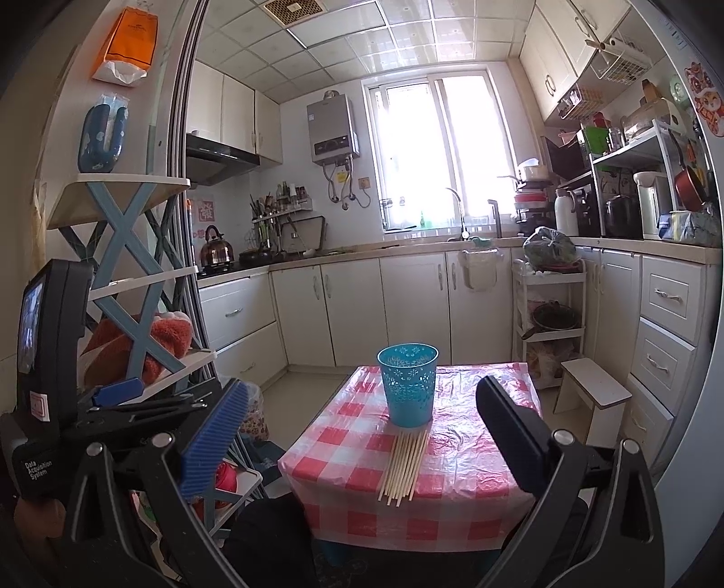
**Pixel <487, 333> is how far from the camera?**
144.9 cm.

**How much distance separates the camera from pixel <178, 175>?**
56.4 cm.

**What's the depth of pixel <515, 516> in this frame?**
30.7 cm.

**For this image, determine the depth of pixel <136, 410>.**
10.2 cm.

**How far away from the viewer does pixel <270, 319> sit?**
176.1 cm.

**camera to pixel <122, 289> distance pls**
29.1 cm.

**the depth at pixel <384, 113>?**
189.2 cm.

